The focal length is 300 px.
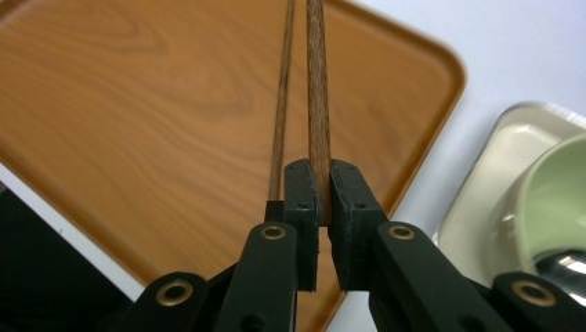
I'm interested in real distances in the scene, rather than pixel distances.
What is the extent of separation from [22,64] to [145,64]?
106mm

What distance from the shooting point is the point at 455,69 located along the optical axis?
230 millimetres

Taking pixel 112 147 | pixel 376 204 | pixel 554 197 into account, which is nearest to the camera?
pixel 376 204

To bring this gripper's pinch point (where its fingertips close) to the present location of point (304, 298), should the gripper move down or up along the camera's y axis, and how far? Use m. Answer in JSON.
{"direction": "down", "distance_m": 0.072}

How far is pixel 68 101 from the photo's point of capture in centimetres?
23.7

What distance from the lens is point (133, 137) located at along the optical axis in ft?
0.735

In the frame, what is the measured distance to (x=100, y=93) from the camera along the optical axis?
0.785ft

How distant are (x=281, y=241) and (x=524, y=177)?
133 mm

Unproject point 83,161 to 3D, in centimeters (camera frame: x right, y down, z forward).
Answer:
(-15.3, -0.4, 21.9)

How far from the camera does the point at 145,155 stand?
0.219 metres

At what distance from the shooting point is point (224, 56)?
249 mm

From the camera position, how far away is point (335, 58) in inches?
9.64

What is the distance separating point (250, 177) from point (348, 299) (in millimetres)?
101

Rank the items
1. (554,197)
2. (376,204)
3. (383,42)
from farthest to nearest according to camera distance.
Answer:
(383,42), (554,197), (376,204)

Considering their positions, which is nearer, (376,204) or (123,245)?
(376,204)

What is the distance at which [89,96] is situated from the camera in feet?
0.783

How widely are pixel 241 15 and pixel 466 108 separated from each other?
0.203 metres

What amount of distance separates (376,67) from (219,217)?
169 millimetres

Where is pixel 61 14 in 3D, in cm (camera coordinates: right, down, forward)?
(-21.0, -13.9, 27.2)

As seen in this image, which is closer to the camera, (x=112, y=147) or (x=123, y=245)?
(x=123, y=245)

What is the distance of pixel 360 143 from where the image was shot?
0.713 ft

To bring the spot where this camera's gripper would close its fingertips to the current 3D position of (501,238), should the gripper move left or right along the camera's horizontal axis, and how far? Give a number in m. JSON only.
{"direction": "right", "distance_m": 0.097}

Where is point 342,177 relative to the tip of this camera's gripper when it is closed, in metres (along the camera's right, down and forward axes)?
(0.007, -0.005, -0.019)

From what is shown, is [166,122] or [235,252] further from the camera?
[166,122]

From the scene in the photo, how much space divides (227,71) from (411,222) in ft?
0.590

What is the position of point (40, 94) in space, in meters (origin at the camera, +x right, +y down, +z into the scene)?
(-0.203, -0.058, 0.240)

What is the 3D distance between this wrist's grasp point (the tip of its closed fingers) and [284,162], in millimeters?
103
